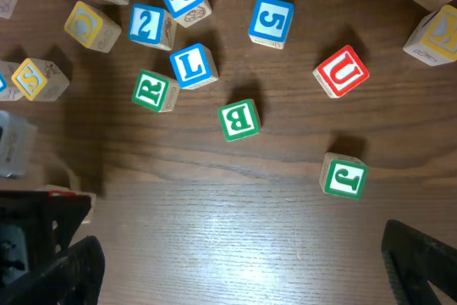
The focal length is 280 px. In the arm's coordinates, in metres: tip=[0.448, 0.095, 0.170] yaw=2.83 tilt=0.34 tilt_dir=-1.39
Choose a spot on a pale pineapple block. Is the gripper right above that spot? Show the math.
Pale pineapple block: pixel (39, 79)
Going straight down, the gripper lands at: (263, 163)
Offset right in the picture ~ -0.211 m
Offset up in the picture ~ 0.079 m
Picture right, in the arm's axes = (cos(yaw), sin(yaw)) = (cos(2.83), sin(2.83)) = (-0.952, 0.307)
Picture up, in the arm's axes = (-sin(yaw), cos(yaw)) = (-0.307, -0.952)
Move = offset right * picture right + offset up * picture up = -0.211 * (-0.952, 0.307) + 0.079 * (-0.307, -0.952) = (0.177, -0.140) m
Target = tip + move = (0.448, 0.095) + (0.177, -0.140) = (0.625, -0.045) m
Length of the move = sqrt(0.177**2 + (-0.140)**2) = 0.226 m
Lined up (within 0.02 m)? 0.226 >= 0.02, so no
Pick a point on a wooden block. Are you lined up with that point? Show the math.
Wooden block: pixel (90, 26)
Going straight down, the gripper lands at: (263, 163)
Offset right in the picture ~ -0.153 m
Offset up in the picture ~ 0.123 m
Picture right, in the arm's axes = (cos(yaw), sin(yaw)) = (cos(2.83), sin(2.83)) = (-0.952, 0.307)
Picture up, in the arm's axes = (-sin(yaw), cos(yaw)) = (-0.307, -0.952)
Move = offset right * picture right + offset up * picture up = -0.153 * (-0.952, 0.307) + 0.123 * (-0.307, -0.952) = (0.108, -0.164) m
Target = tip + move = (0.448, 0.095) + (0.108, -0.164) = (0.556, -0.069) m
Length of the move = sqrt(0.108**2 + (-0.164)**2) = 0.196 m
Lined up (within 0.02 m)? 0.196 >= 0.02, so no
